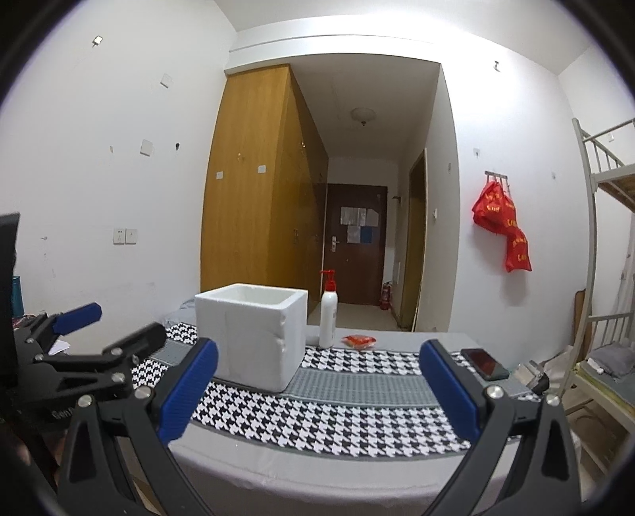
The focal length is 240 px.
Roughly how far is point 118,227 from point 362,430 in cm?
136.7

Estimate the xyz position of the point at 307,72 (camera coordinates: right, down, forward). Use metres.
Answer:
(-0.094, -1.772, 1.651)

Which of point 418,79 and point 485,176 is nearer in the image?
point 485,176

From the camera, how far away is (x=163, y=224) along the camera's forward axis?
130.8 centimetres

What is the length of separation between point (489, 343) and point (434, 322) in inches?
18.68

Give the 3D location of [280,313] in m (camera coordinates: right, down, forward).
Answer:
(-0.058, 0.066, 0.369)

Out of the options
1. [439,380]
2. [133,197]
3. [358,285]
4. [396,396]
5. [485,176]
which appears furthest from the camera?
[358,285]

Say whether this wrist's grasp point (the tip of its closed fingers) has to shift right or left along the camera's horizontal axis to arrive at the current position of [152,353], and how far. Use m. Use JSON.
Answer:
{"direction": "left", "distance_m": 0.107}

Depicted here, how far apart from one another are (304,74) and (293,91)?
8.35 inches

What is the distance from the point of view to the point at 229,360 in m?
0.395

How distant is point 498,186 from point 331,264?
3.114m

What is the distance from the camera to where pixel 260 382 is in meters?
0.388

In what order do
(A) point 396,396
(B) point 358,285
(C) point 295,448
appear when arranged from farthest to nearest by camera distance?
(B) point 358,285, (A) point 396,396, (C) point 295,448

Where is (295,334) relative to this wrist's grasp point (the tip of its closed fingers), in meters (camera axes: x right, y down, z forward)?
(-0.043, 0.084, 0.316)

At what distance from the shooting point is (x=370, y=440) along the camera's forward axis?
0.274 metres

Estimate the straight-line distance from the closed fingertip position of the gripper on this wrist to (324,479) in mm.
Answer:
219

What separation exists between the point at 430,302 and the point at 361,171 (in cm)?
285.6

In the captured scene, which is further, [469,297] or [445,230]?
[445,230]

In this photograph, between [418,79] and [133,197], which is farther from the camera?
[418,79]

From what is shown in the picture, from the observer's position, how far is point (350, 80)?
1733 millimetres

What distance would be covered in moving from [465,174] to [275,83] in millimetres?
1604

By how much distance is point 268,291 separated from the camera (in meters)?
0.535

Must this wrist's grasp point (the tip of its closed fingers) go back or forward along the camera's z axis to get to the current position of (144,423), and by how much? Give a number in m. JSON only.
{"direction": "back", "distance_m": 0.079}

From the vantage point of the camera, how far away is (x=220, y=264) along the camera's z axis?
1.733m

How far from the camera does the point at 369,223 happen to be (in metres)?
3.961

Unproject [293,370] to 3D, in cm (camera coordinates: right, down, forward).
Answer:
(-4.7, 19.6, 44.5)

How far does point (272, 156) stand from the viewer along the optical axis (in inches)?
62.63
